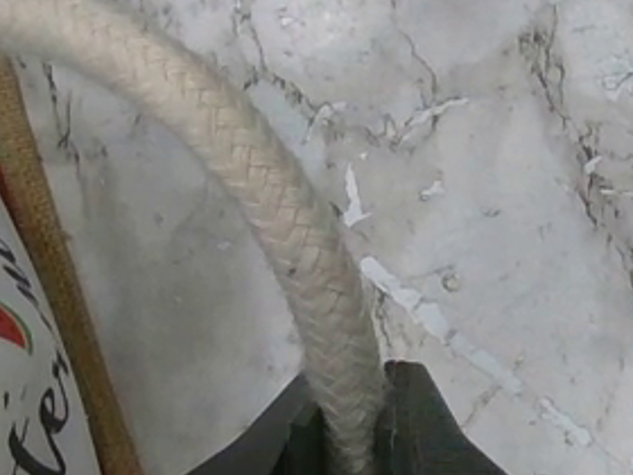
Question: Work out how far the surface at column 430, row 127 is from the camera's viewpoint.
Answer: 0.284 m

Question: Work out how far the surface at column 380, row 84 is from the camera's viewpoint.
Answer: 0.288 m

Question: Work out how far the surface at column 175, row 473 is from the camera's viewpoint.
Answer: 0.289 m

